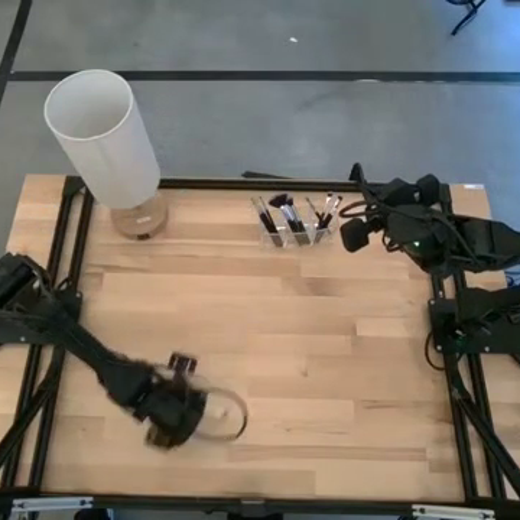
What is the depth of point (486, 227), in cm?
67.3
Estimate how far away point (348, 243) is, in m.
0.78
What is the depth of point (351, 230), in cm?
76.1
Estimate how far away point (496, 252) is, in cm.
65.8
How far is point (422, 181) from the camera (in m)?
0.77
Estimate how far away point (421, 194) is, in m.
0.77
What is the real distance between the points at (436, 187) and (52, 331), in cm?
64.8
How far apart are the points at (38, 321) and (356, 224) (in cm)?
51.0
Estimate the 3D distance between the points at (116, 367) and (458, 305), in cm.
67.5
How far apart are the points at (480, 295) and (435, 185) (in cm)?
27.6
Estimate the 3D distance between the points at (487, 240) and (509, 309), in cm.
27.5
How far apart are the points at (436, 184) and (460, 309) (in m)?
0.30
